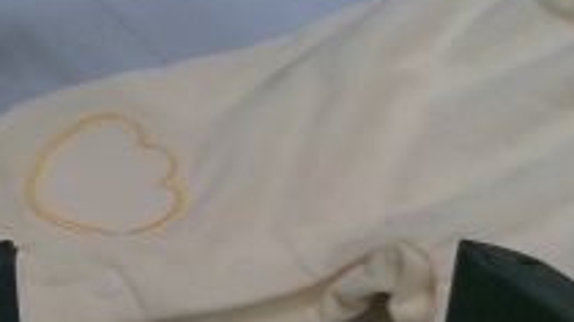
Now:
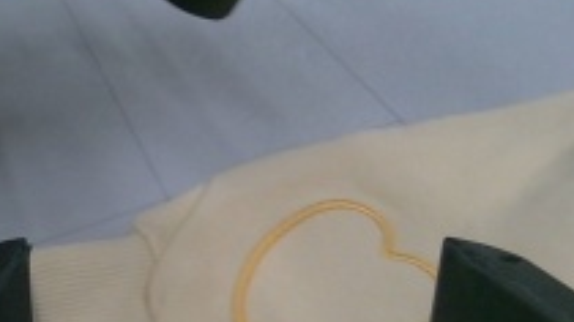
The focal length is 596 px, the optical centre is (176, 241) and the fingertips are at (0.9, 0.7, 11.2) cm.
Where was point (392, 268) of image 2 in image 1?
[144, 155]
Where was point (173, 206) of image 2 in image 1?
out of view
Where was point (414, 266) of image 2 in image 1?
[159, 152]
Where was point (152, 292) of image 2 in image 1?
out of view
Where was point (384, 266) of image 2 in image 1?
[138, 153]
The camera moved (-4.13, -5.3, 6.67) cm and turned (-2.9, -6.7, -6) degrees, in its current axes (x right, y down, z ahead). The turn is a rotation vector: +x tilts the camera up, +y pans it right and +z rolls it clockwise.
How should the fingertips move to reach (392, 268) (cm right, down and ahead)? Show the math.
In image 1: (144, 155)
Lens distortion: small
Corrected for the turn = (144, 155) rotated by (2.9, 6.7, 6) degrees = (225, 125)
Parallax in x = 225 − 392 = -167 px
Pixels from centre = 225 − 176 = 49 px
Depth = (focal length × move right − pixels from centre × move ahead) ÷ parallax = (596 × (-4.13) − 49 × 6.67) ÷ (-167) = (-2461.48 − 326.83) ÷ (-167) = -2788.31 ÷ (-167) = 16.7 cm
Right of the camera = (x − centre x) × depth ÷ focal length = (392 − 176) × 16.7 ÷ 596 = 6.1 cm
Down from the camera = (y − centre y) × depth ÷ focal length = (268 − 241) × 16.7 ÷ 596 = 0.8 cm
From the fingertips = (right, down, depth) − fingertips = (6.1, 0.8, 16.7) − (0.9, 0.7, 11.2) = (5.2, 0.1, 5.5) cm
Between the fingers? no
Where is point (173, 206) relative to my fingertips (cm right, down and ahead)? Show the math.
In image 1: out of view, so can't triangulate
Depth ≈ 17.1 cm
Right of the camera = (x − centre x) × depth ÷ focal length = (173 − 176) × 17.1 ÷ 596 = -0.1 cm
Down from the camera = (y − centre y) × depth ÷ focal length = (206 − 241) × 17.1 ÷ 596 = -1.0 cm
From the fingertips = (right, down, depth) − fingertips = (-0.1, -1.0, 17.1) − (0.9, 0.7, 11.2) = (-1.0, -1.7, 5.9) cm
Between the fingers? no
